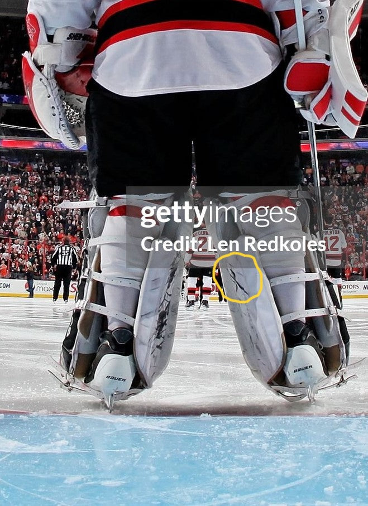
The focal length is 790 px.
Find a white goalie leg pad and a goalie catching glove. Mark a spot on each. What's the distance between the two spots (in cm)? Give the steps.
White goalie leg pad: at (138, 290), depth ≈ 242.6 cm
Goalie catching glove: at (58, 78), depth ≈ 262.3 cm
Offset across the image ≈ 74.3 cm
Depth offset = 262.3 − 242.6 = 19.7 cm
Distance = √(offset across the image² + depth offset²) = √(74.3² + 19.7²) = 76.9 cm
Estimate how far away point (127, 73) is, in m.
2.42
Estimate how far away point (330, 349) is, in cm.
242.5
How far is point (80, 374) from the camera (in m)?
2.40
